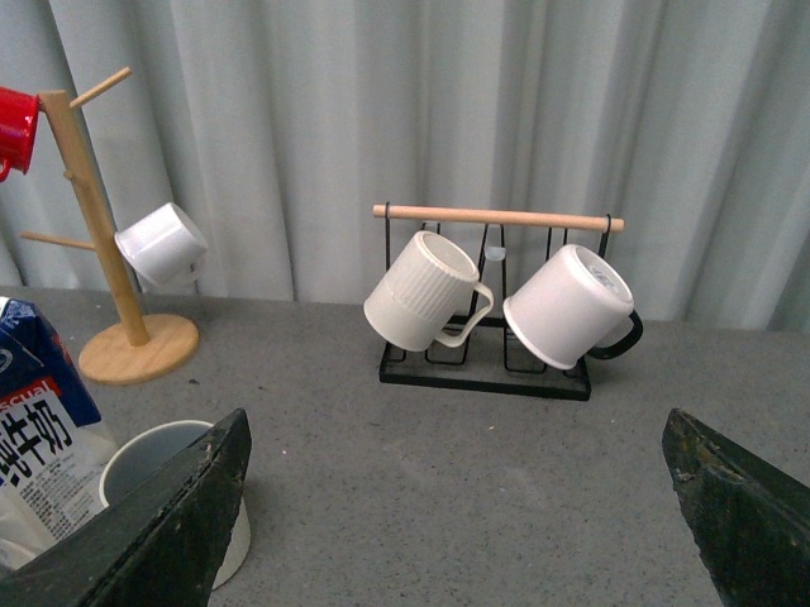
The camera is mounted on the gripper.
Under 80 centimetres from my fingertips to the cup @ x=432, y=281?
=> Yep
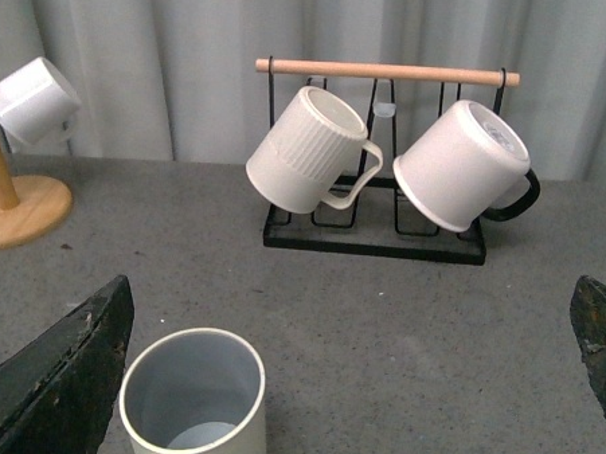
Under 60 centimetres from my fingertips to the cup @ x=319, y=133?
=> Yep
